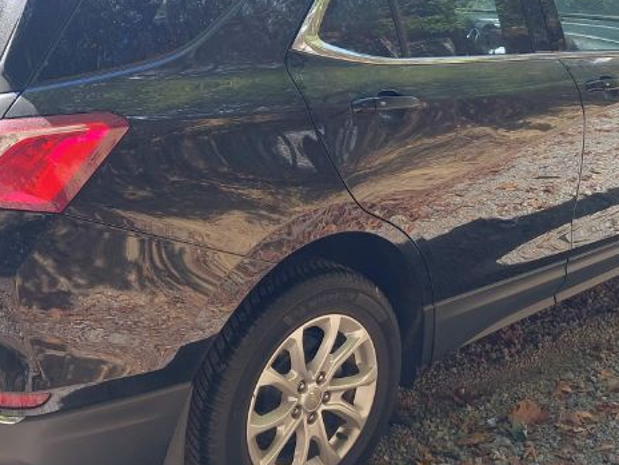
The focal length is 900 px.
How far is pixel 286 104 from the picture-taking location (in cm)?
258

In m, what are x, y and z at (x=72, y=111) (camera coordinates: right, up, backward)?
(-0.58, 0.30, -2.19)

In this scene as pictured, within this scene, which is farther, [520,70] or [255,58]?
[520,70]

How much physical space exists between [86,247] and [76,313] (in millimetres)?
165

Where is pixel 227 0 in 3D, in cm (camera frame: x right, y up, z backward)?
(-24, 67, -256)

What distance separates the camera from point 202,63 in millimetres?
2459

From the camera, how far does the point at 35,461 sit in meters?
2.31

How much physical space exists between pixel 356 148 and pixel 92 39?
874 mm

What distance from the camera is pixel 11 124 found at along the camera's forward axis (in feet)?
6.98

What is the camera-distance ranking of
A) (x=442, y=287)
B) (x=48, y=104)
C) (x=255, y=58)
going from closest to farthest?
(x=48, y=104) < (x=255, y=58) < (x=442, y=287)

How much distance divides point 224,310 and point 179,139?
1.61 feet

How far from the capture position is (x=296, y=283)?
2.68 meters

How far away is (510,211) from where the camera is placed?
3340 millimetres

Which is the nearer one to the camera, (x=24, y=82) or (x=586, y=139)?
(x=24, y=82)

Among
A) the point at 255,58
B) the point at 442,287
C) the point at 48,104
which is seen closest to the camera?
the point at 48,104

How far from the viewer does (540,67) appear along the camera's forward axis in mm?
3406

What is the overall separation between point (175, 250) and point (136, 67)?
1.61 feet

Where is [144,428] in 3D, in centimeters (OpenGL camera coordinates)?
(-44, -52, -244)

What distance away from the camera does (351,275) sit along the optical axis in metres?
2.84

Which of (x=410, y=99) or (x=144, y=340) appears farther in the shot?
(x=410, y=99)

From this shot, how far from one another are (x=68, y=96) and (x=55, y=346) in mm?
615

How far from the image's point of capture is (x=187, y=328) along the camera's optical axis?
2.42m

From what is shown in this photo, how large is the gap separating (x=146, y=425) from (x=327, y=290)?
0.67 meters
